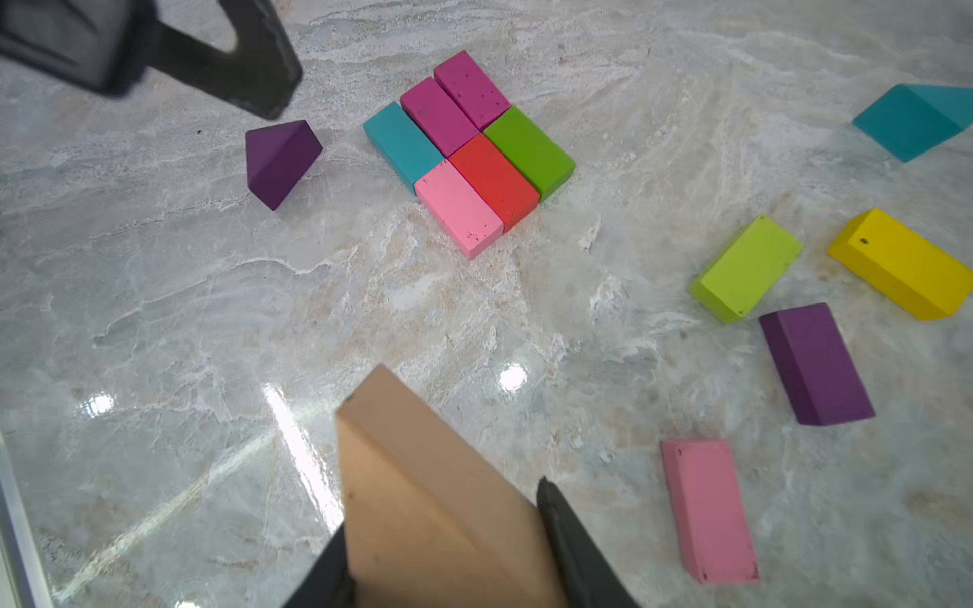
What's the physical length of the purple prism at <282, 157>? Answer in a sentence. The longest visible dimension of the purple prism at <282, 157> is 0.055 metres.
Between the purple prism at <282, 157> and the bench at <157, 315>, how far is it? Answer in a sentence. The real-world distance between the bench at <157, 315> and the purple prism at <282, 157> is approximately 0.131 metres.
